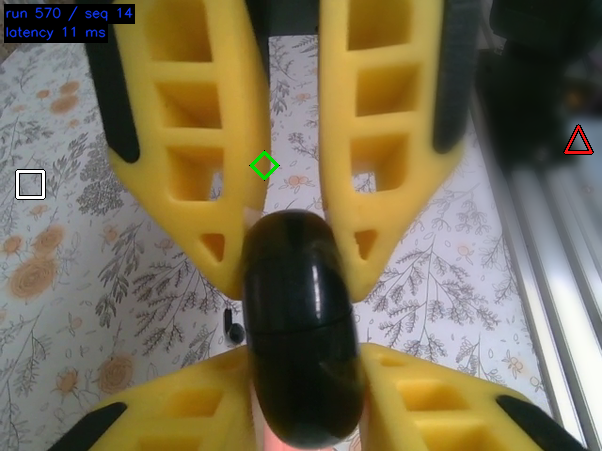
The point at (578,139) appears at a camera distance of 36.8 cm.
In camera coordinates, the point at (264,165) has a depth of 8.5 cm.
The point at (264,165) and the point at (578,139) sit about 41.0 cm from each other.
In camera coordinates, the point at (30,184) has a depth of 42.0 cm.
